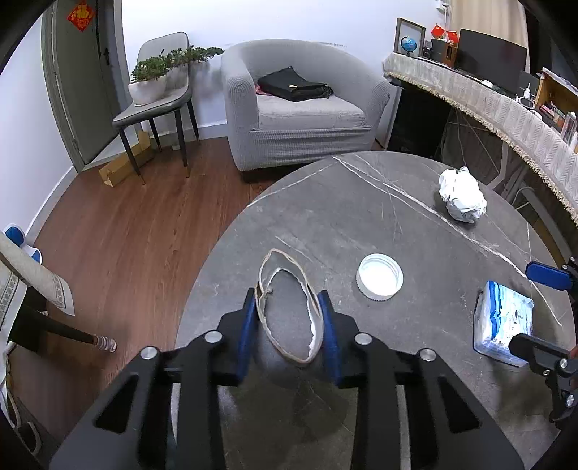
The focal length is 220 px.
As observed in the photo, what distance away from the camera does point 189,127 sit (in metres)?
1.280

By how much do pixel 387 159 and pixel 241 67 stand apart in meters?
0.726

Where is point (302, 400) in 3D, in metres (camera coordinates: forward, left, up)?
(0.092, -0.008, -0.083)

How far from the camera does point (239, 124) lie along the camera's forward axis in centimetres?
74.4

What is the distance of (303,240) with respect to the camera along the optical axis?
15.8cm

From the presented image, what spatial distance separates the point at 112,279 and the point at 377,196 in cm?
94.6

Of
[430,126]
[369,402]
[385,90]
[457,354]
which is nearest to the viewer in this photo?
[369,402]

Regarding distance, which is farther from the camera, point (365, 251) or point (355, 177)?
point (355, 177)

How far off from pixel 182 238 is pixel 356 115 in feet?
2.952

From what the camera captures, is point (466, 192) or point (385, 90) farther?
point (385, 90)

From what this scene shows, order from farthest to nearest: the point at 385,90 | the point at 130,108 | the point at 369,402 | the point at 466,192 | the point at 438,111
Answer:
the point at 438,111 → the point at 130,108 → the point at 385,90 → the point at 466,192 → the point at 369,402

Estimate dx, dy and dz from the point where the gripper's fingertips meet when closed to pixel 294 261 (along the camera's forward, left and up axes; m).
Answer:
(0.012, -0.005, 0.021)

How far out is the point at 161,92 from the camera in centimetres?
83.3

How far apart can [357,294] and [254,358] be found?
0.073m

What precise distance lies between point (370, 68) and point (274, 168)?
0.724 metres

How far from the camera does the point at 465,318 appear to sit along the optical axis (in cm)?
11.6

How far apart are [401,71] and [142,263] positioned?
173.0cm

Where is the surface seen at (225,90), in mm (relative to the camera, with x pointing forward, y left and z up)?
(651, 226, 542)

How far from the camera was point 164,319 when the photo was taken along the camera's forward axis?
23.78 inches

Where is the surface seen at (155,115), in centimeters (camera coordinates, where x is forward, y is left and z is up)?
(78.3, 61.6, 58.1)

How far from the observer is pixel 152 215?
0.901 meters

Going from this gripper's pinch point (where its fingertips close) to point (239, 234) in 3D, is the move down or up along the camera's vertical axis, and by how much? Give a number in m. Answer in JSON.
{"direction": "up", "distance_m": 0.039}

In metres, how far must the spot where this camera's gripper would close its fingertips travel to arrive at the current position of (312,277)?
0.021

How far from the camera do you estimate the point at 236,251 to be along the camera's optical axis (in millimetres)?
151

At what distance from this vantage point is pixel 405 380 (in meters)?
0.061

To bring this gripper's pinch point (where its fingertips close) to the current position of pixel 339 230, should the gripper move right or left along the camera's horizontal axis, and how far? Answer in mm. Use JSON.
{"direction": "right", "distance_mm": 39}
